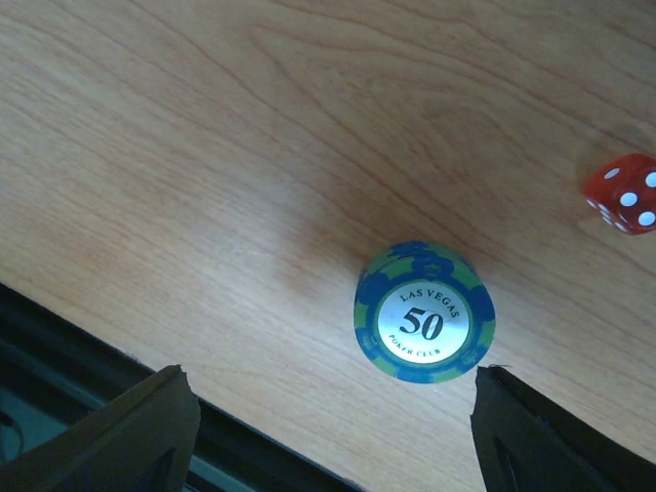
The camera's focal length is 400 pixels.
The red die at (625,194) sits 9.9 centimetres from the camera.
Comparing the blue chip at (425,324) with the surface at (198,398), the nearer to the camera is the blue chip at (425,324).
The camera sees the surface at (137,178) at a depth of 13.5 centimetres.
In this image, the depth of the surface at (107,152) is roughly 13.4 centimetres.
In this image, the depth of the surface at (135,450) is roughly 6.8 centimetres.
